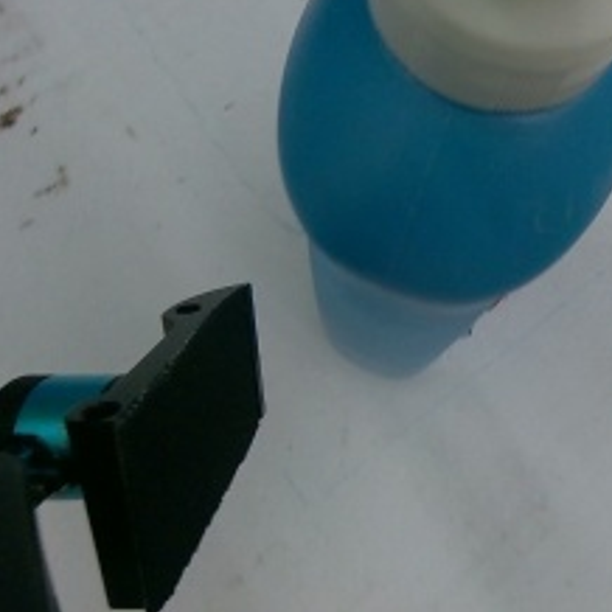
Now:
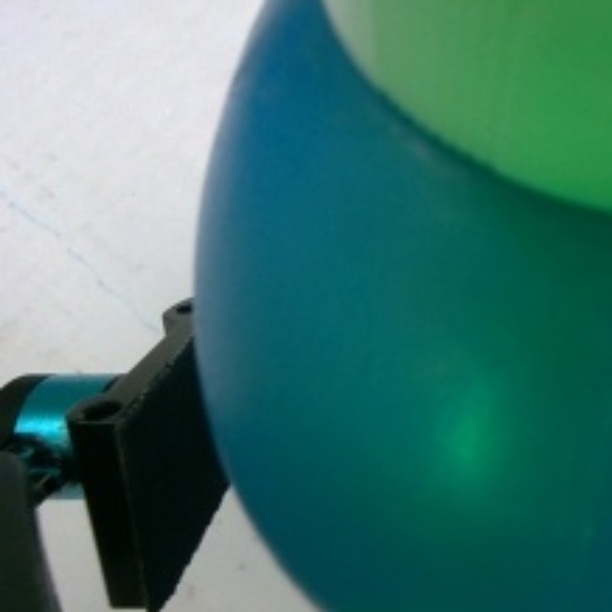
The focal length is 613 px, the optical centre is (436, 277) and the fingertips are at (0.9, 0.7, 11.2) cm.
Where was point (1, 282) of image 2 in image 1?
[73, 35]
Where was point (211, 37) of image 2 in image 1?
out of view
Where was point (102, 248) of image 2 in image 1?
[161, 28]
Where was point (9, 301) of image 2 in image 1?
[79, 54]
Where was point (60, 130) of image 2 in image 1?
out of view
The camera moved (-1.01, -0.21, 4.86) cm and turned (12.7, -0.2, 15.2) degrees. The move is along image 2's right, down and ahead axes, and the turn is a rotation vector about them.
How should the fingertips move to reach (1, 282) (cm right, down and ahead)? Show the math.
Same point in image 1: (73, 35)
Lens distortion: small
Corrected for the turn = (73, 35) rotated by (-12.7, 0.2, -15.2) degrees = (60, 277)
Parallax in x = 60 - 1 = 59 px
Pixels from centre = 60 - 436 = -376 px
Depth = (focal length * move right - pixels from centre * move ahead) / parallax = (613 * (-1.01) - (-376) * 4.86) / 59 = (-619.13 - (-1827.36)) / 59 = 1208.23 / 59 = 20.5 cm
Right of the camera: about -14.7 cm
Down from the camera: about 0.2 cm
From the fingertips = (right, down, depth) - fingertips = (-14.7, 0.2, 20.5) - (0.9, 0.7, 11.2) = (-15.6, -0.5, 9.3) cm
Would the fingertips close on that exact spot? no
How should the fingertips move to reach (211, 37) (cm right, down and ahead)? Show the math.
Same point in image 1: out of view, so can't triangulate
Estimated depth: about 26.4 cm
Right of the camera = (x - centre x) * depth / focal length = (211 - 436) * 26.4 / 613 = -9.7 cm
Down from the camera = (y - centre y) * depth / focal length = (37 - 277) * 26.4 / 613 = -10.3 cm
From the fingertips = (right, down, depth) - fingertips = (-9.7, -10.3, 26.4) - (0.9, 0.7, 11.2) = (-10.6, -11.0, 15.2) cm
Would the fingertips close on that exact spot? no
